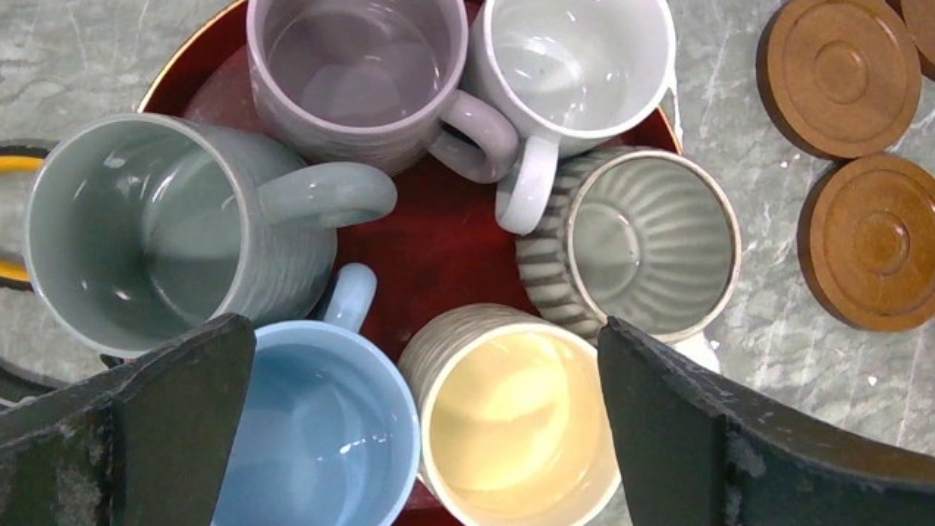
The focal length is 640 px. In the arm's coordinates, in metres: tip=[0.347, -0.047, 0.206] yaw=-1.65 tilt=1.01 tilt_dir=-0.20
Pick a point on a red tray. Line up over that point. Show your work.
Red tray: at (421, 249)
Going straight down, the gripper lands at: (369, 324)
Error right in the image ≈ 0.027 m
Error up in the image ≈ 0.041 m
Image right, in the arm's axes = (cos(yaw), sin(yaw)) = (cos(-1.65), sin(-1.65)) = (-0.079, -0.997)
Image up, in the arm's axes = (-sin(yaw), cos(yaw)) = (0.997, -0.079)
Move = error right × image right + error up × image up = 0.027 × (-0.079, -0.997) + 0.041 × (0.997, -0.079) = (0.039, -0.030) m
Goal = tip + move = (0.347, -0.047) + (0.039, -0.030) = (0.386, -0.077) m
Distance to move = √(0.039² + (-0.030)²) = 0.049 m
Lined up before the move (within 0.02 m)? 0.049 ≥ 0.02, so no
